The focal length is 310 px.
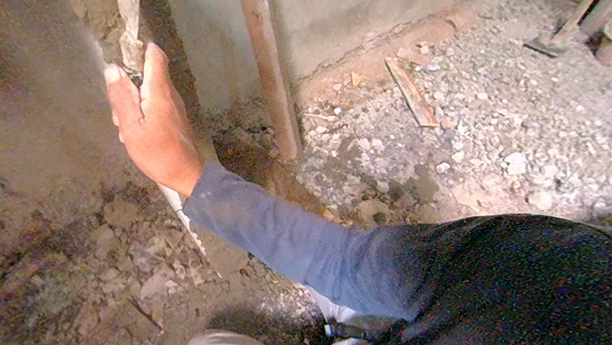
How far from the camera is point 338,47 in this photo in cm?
138.6

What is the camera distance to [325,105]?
138.5 cm

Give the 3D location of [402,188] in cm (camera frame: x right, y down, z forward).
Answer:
(35.0, 5.7, 112.2)

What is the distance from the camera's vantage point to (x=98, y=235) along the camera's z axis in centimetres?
99.5

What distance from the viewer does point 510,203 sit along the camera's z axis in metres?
1.11

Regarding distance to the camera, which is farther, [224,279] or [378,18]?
[378,18]

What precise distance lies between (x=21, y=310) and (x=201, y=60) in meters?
0.91

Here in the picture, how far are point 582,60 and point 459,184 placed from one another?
1.44 metres

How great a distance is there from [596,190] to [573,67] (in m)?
1.02

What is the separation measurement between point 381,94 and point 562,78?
106.7 cm

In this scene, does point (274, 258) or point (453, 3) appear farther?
point (453, 3)

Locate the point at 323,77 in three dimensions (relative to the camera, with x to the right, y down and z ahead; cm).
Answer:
(8.1, -43.4, 141.4)

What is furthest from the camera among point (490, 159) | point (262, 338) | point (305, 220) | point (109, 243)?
point (490, 159)

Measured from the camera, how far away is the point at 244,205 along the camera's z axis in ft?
1.12

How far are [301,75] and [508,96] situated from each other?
1.02 metres

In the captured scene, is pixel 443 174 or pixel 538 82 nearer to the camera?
pixel 443 174

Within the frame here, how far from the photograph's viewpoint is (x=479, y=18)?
194.8 cm

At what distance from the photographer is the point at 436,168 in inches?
46.53

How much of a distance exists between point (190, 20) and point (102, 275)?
81.2cm

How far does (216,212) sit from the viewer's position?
0.34 meters

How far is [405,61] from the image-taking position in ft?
5.40

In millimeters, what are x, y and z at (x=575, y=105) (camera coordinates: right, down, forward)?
(1285, -318, 1468)

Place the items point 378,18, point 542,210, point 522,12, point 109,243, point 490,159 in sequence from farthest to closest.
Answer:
point 522,12
point 378,18
point 490,159
point 542,210
point 109,243
